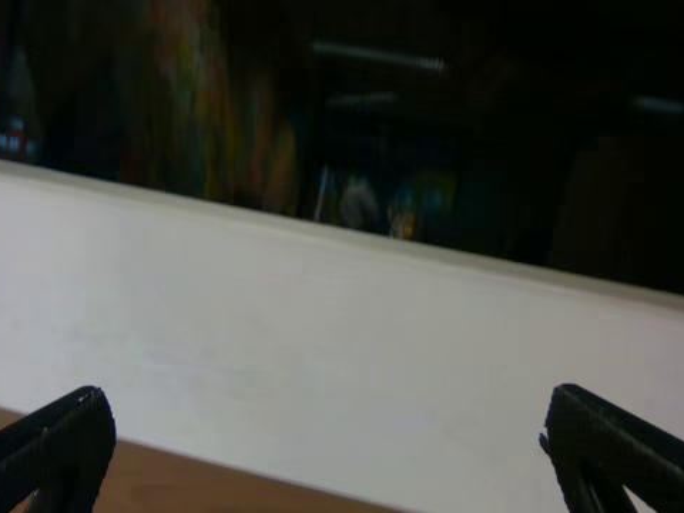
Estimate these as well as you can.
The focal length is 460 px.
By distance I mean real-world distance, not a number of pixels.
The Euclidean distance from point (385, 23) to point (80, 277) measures 59.5 centimeters.
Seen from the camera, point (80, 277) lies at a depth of 66.0 centimeters.
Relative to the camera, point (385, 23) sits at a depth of 70.5 centimeters.
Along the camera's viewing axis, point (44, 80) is 72.0 centimeters out.
